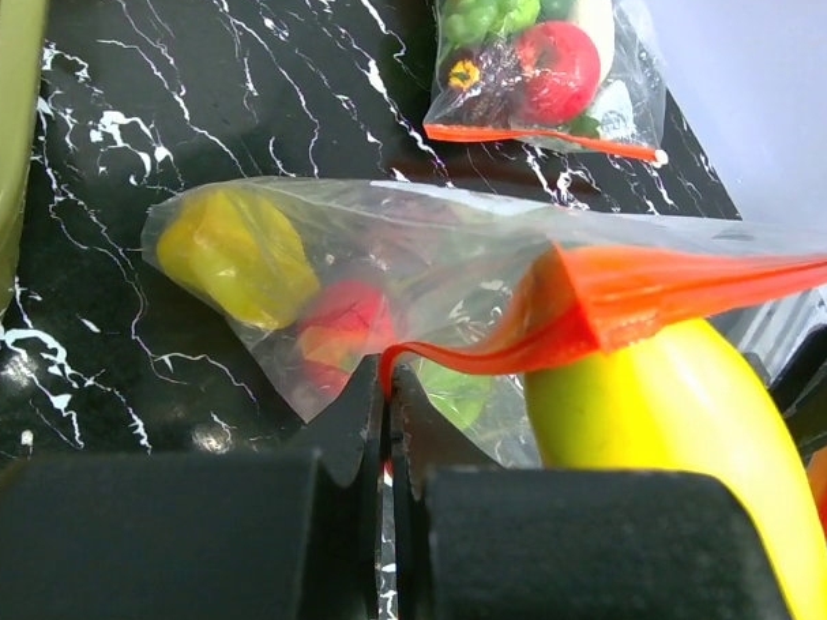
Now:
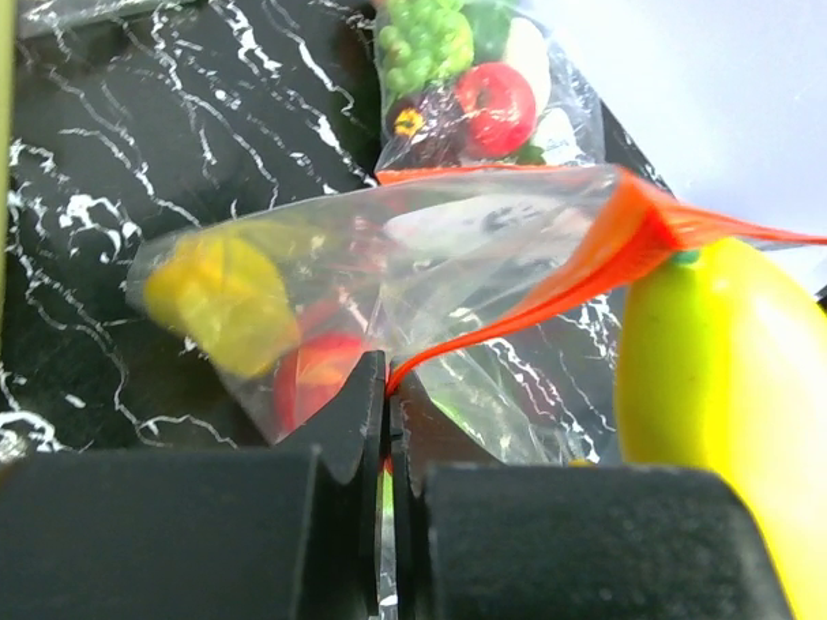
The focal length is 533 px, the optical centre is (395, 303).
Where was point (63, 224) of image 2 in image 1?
[93, 139]
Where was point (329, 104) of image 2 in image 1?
[380, 47]
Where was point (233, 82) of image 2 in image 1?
[283, 11]
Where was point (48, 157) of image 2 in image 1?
[83, 66]
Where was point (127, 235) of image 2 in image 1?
[159, 158]
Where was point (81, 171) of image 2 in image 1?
[116, 85]
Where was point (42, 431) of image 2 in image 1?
[55, 352]
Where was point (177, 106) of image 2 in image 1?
[223, 30]
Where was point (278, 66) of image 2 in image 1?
[331, 0]
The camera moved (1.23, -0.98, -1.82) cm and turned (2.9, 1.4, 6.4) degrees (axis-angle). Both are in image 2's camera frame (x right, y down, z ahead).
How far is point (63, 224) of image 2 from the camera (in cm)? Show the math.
In image 1: (93, 139)
Lens distortion: small
Without the rotation = (93, 139) rotated by (-2.9, -1.4, -6.4) degrees = (64, 201)
Shift in y = 201 - 224 = -23 px
Pixels from centre = 201 - 303 = -102 px
Depth = (focal length · move down - pixels from centre · move ahead) / shift = (533 · (-0.98) - (-102) · (-1.82)) / (-23) = (-522.34 - 185.64) / (-23) = -707.98 / (-23) = 30.8 cm
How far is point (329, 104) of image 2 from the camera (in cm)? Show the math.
In image 1: (380, 47)
Lens distortion: small
Without the rotation = (380, 47) rotated by (-2.9, -1.4, -6.4) degrees = (341, 83)
Shift in y = 83 - 104 = -21 px
Pixels from centre = 83 - 303 = -220 px
Depth = (focal length · move down - pixels from centre · move ahead) / shift = (533 · (-0.98) - (-220) · (-1.82)) / (-21) = (-522.34 - 400.4) / (-21) = -922.74 / (-21) = 43.9 cm
